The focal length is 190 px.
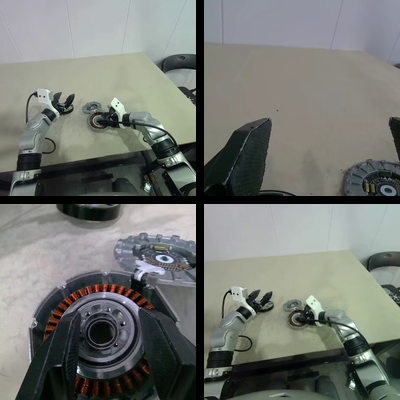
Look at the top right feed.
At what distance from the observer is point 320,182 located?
19.1 centimetres

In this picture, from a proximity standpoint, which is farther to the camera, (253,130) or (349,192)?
(349,192)

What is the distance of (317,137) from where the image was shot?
25.4 cm

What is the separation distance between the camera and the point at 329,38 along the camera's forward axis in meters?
0.726

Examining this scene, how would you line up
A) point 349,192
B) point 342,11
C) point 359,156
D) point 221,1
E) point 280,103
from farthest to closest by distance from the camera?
1. point 342,11
2. point 221,1
3. point 280,103
4. point 359,156
5. point 349,192

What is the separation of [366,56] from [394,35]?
0.186 m

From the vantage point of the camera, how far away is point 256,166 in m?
0.079

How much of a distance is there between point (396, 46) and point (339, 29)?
0.333m

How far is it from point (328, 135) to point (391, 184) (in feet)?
0.328

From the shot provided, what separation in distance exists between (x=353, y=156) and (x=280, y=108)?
0.431ft

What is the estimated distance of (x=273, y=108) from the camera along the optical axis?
297 millimetres

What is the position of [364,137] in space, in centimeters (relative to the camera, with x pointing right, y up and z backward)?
(9.0, -5.7, -27.2)

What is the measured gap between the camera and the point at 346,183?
18.5cm

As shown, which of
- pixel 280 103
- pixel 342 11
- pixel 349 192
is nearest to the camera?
pixel 349 192

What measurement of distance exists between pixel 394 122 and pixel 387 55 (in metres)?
0.874

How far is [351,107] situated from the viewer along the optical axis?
0.344 meters

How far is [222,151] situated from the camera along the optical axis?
6.6cm

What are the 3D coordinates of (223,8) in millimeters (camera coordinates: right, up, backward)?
(-196, 224, -500)

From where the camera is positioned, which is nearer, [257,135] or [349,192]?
[257,135]

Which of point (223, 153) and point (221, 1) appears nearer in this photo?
point (223, 153)

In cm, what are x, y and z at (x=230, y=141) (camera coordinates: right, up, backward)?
(-2.6, -1.6, -7.1)

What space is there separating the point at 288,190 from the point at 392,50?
86.9 cm

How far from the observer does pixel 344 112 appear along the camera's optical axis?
325 mm
